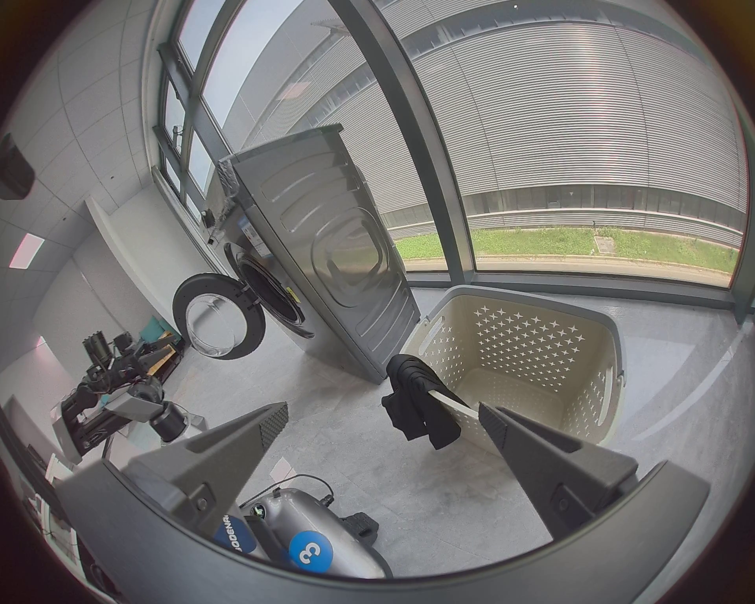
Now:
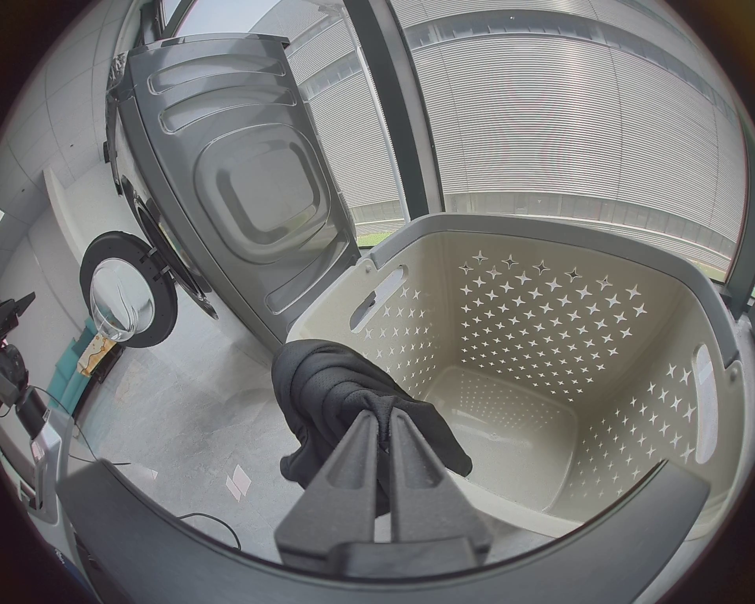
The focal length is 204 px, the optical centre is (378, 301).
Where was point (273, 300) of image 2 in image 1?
[359, 328]
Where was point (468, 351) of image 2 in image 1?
[485, 358]
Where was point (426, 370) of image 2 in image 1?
[457, 372]
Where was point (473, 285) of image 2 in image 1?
[483, 322]
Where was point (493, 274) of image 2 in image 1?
[493, 317]
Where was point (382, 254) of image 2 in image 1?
[431, 314]
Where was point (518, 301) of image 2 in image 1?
[509, 331]
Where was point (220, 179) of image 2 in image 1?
[326, 259]
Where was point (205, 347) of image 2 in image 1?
[279, 356]
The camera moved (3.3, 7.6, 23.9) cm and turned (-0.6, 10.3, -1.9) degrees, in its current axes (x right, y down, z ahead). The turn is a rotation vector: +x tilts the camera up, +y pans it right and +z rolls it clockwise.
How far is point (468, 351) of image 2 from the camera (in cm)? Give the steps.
In image 1: (485, 358)
Lens distortion: too large to triangulate
Depth ≈ 38.8 cm
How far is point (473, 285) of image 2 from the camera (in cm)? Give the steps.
In image 1: (483, 322)
Lens distortion: small
Without the rotation = (483, 322) rotated by (0.6, -10.3, 1.9) degrees = (439, 321)
Parallax in y = 321 − 285 = 36 px
Pixels from centre = 321 − 301 = 20 px
Depth = (focal length × move down − pixels from centre × move ahead) / parallax = (204 × 7.6 − 20 × 23.9) / 36 = (1550.4 − 478) / 36 = 1072.4 / 36 = 29.8 cm
